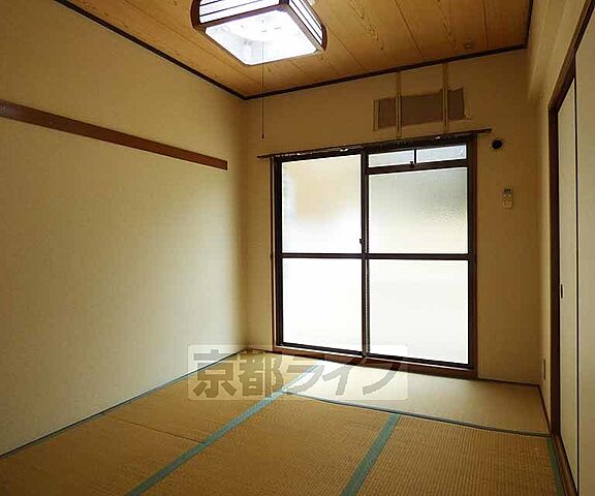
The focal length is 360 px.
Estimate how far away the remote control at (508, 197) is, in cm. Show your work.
Edges: (507, 187), (508, 208)
Real size across the view ≈ 15.9 cm
Size in the image = √((508 − 507)² + (208 − 187)²) = 21 px
Depth = focal length × real size ÷ size in the image = 360 × 15.9 ÷ 21 = 272.6 cm
